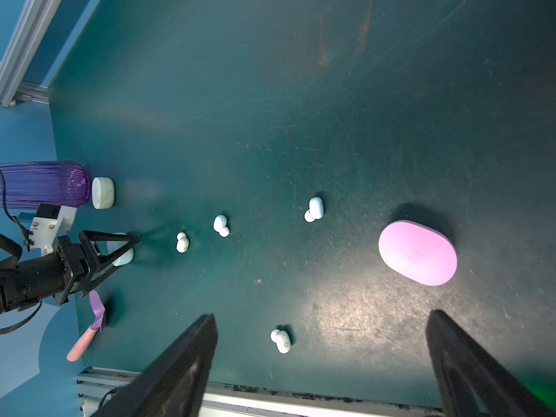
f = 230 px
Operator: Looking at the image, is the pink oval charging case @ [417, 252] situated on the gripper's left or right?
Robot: Right
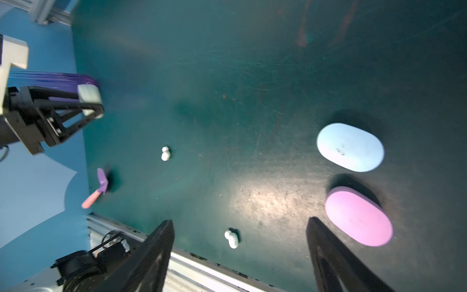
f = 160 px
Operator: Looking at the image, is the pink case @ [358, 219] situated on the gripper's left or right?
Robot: Right
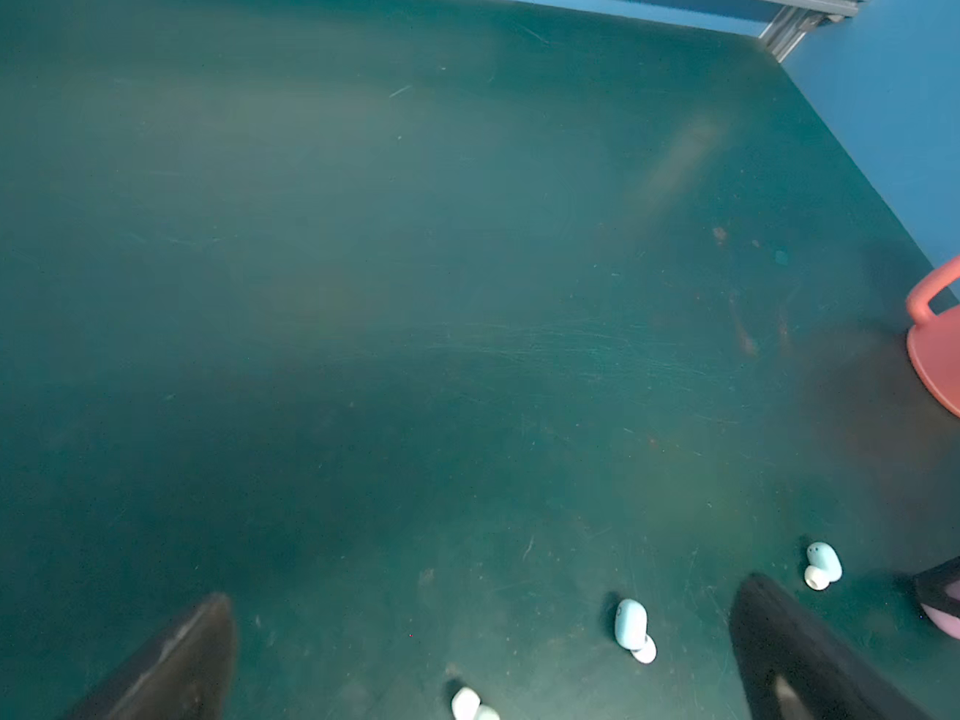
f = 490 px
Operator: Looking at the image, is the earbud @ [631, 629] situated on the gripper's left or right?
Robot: Right
